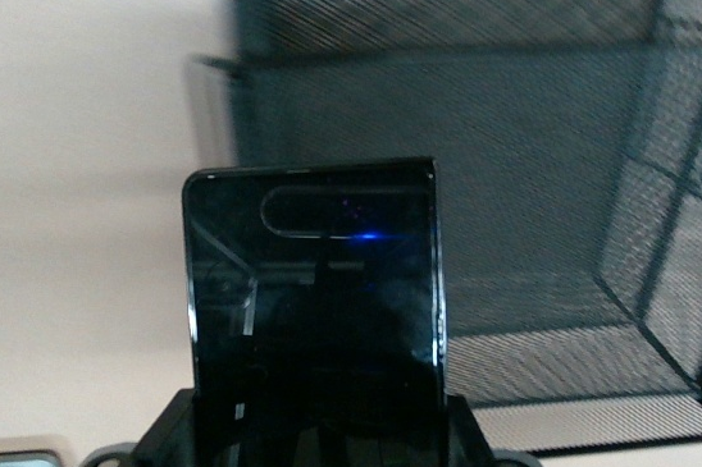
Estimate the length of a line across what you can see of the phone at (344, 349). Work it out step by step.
True size ≈ 6.9 cm
Edge pixels: (193, 357), (444, 344)
Size in pixels = √((444 − 193)² + (357 − 344)²) = 251 px
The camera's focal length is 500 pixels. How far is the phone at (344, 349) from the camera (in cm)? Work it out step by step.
Distance from the camera = focal length × true size ÷ size in pixels = 500 × 6.9 ÷ 251 = 13.7 cm
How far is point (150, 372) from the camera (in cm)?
40.2
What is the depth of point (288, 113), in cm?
31.7
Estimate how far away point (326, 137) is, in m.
0.326
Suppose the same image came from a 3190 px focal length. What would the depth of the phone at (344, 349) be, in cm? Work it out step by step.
Distance from the camera = focal length × true size ÷ size in pixels = 3190 × 6.9 ÷ 251 = 87.7 cm
